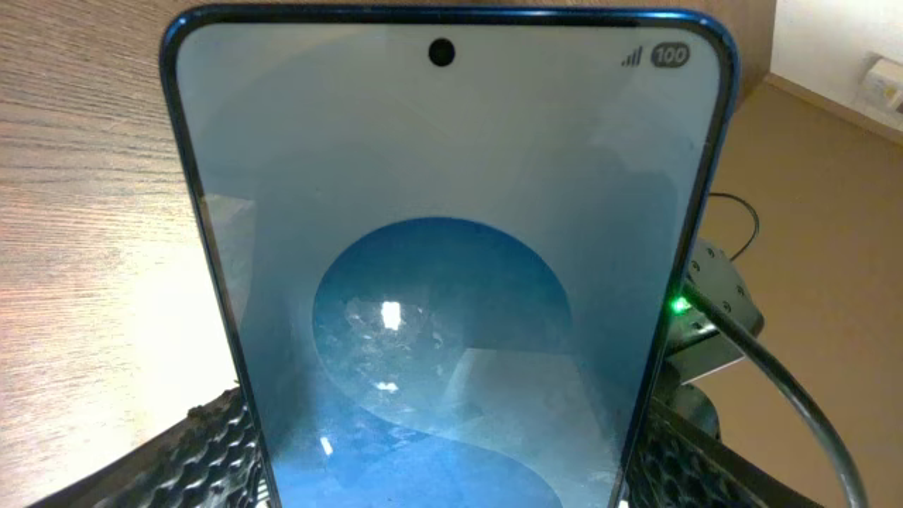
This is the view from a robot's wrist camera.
The gripper should point straight at the phone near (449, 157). How far must it move in each in-plane direction? Round it.
=> Right by 0.00 metres, then up by 0.06 metres
